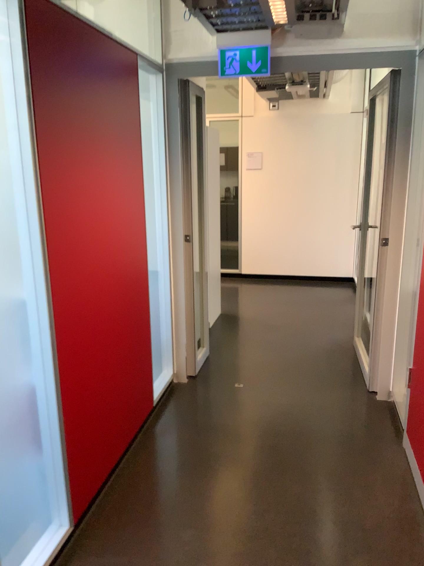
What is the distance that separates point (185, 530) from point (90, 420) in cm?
64

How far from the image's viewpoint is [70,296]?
1.95 m

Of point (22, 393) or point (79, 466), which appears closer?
point (22, 393)

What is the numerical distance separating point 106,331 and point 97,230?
19.7 inches

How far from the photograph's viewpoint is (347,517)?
7.04 feet

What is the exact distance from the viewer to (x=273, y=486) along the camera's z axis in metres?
2.36

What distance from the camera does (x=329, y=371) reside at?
12.0ft

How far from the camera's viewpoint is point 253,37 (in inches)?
109

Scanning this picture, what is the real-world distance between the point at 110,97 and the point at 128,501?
1.94m

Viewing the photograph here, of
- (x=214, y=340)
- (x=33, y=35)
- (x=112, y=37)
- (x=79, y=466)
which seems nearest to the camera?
(x=33, y=35)

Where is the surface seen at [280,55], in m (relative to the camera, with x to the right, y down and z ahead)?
(0.42, -1.33, 2.84)

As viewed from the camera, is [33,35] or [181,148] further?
[181,148]

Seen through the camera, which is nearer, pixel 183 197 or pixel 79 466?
pixel 79 466

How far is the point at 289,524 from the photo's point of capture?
212 cm

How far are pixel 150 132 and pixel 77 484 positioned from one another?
2098mm

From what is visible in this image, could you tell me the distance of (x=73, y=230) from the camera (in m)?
1.93

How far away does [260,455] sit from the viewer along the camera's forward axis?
2.61 metres

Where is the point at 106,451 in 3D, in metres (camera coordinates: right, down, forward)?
(-0.52, 0.86, 2.32)

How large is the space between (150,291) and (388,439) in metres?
1.79

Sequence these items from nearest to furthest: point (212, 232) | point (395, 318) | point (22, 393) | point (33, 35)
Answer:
point (33, 35), point (22, 393), point (395, 318), point (212, 232)

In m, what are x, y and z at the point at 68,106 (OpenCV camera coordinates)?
(-0.56, -0.67, 1.86)

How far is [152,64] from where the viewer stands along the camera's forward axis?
300 centimetres

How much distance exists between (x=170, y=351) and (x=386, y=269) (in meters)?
1.60
